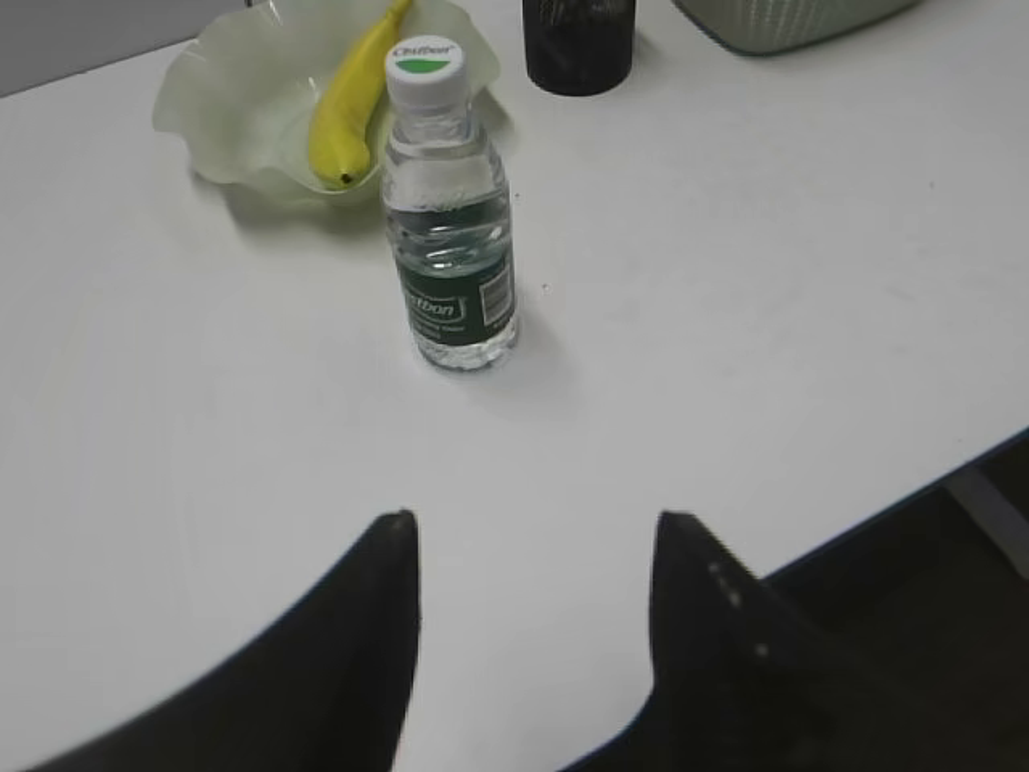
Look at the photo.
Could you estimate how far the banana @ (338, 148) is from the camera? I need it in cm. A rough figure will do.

45 cm.

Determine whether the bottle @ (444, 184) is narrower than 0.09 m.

Yes.

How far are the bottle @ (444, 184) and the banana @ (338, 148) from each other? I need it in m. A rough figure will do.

0.15 m.

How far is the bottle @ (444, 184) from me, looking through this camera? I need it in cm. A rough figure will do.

33 cm.

